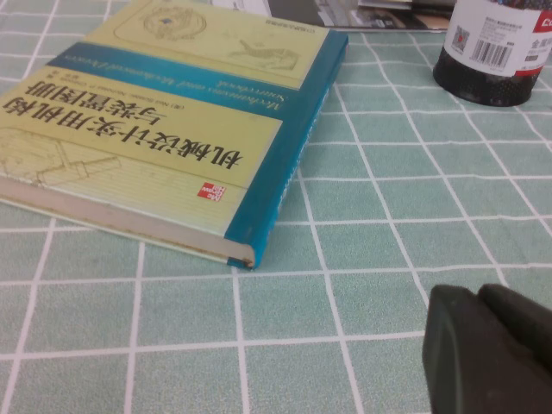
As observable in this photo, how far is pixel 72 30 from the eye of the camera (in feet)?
1.588

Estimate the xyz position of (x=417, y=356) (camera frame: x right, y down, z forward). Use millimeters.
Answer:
(69, 67, 248)

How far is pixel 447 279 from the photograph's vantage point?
28.5 cm

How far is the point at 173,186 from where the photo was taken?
291 millimetres

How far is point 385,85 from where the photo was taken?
445 millimetres

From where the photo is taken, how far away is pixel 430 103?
1.404 ft

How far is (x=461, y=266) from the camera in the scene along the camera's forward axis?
0.294 meters

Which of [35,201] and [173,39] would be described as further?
[173,39]

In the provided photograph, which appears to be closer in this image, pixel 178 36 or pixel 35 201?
pixel 35 201

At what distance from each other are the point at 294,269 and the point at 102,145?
13.7 cm

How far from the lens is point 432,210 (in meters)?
0.328

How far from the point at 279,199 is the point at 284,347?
0.286ft

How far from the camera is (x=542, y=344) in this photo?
0.299 feet

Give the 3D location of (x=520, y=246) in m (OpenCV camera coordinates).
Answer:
(0.147, 0.019, 0.309)

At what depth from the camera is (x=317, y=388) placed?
9.11 inches

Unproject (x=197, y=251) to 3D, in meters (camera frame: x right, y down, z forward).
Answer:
(-0.039, 0.020, 0.283)

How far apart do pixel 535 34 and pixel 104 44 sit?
0.325 meters

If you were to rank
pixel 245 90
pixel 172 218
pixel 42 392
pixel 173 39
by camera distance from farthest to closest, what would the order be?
1. pixel 173 39
2. pixel 245 90
3. pixel 172 218
4. pixel 42 392

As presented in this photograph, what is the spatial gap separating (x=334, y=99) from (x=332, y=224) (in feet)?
0.487

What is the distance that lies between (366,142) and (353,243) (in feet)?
0.350

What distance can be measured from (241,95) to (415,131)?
0.133 meters

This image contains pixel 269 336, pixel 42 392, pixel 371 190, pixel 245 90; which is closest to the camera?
pixel 42 392

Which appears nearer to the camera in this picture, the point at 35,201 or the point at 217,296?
the point at 217,296
